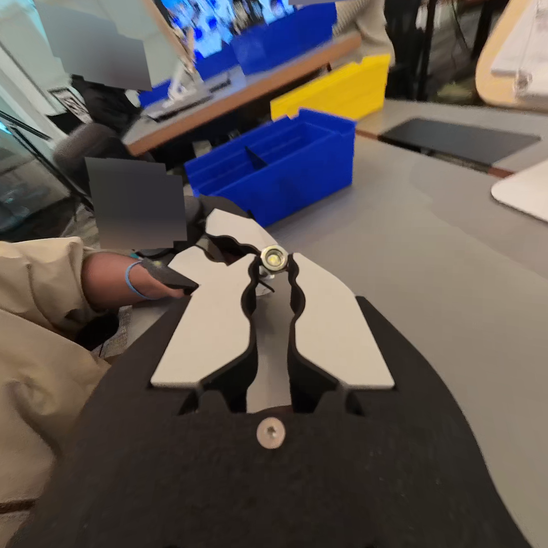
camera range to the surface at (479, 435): 16.6 cm
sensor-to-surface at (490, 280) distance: 23.4 cm
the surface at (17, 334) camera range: 27.6 cm
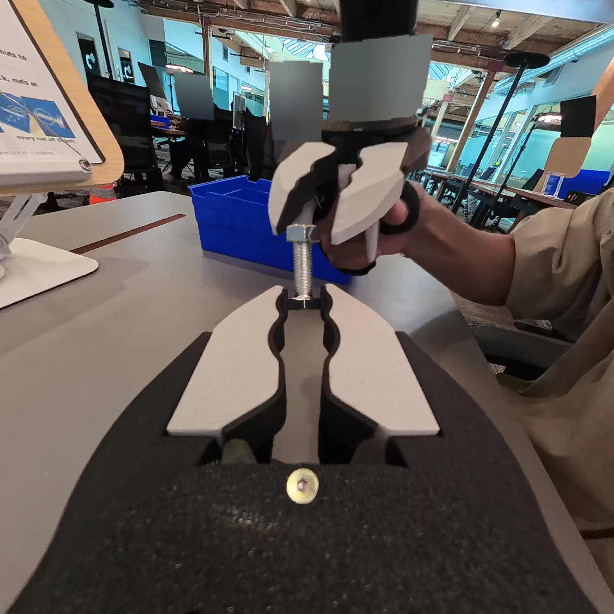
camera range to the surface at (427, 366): 8.0 cm
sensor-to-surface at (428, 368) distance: 7.9 cm
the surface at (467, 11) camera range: 427.9 cm
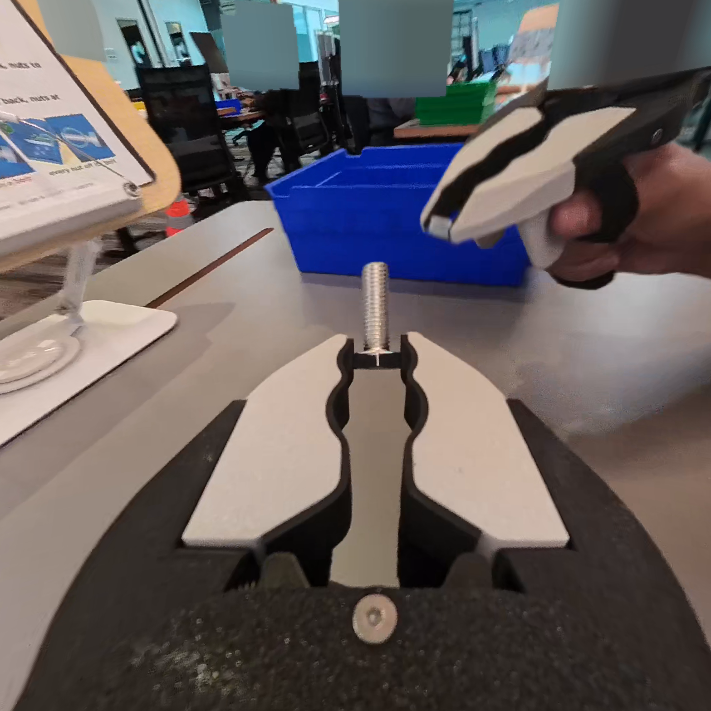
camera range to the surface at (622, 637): 4.7 cm
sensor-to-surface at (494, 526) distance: 6.2 cm
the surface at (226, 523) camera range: 6.6 cm
